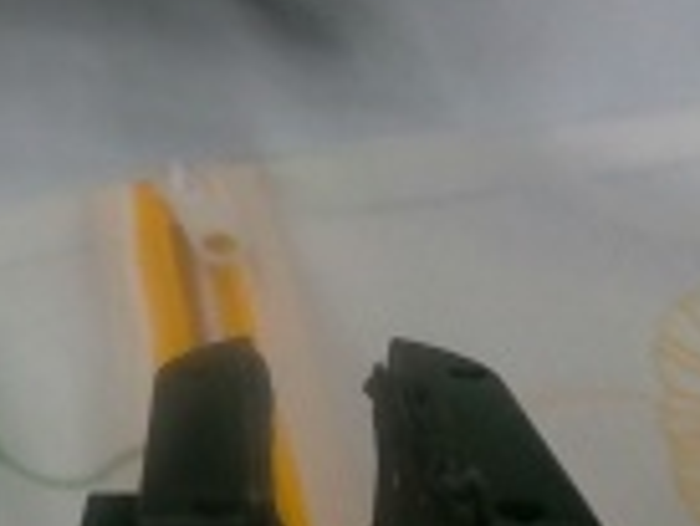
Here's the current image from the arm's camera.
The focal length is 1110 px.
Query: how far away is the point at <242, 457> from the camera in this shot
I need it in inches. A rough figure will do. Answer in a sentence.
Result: By my estimate, the point at <242, 457> is 3 inches from the camera.
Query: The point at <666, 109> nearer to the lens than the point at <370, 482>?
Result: No
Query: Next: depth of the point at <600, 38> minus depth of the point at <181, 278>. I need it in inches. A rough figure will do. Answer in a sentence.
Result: Along the optical axis, the point at <600, 38> is offset behind the point at <181, 278> by 2 inches.
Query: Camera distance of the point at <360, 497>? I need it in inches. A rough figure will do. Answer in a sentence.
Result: The camera is separated from the point at <360, 497> by 7 inches.
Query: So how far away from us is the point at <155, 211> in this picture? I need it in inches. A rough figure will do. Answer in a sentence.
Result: The distance from the camera to the point at <155, 211> is 8 inches.
